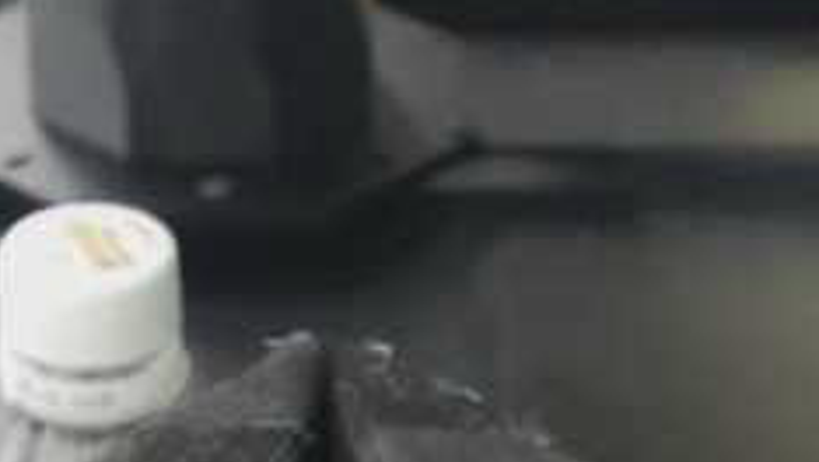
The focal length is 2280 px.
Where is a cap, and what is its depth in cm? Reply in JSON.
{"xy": [89, 299], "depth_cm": 38.0}
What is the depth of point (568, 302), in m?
0.76
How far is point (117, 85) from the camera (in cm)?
78.7
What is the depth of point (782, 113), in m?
0.88
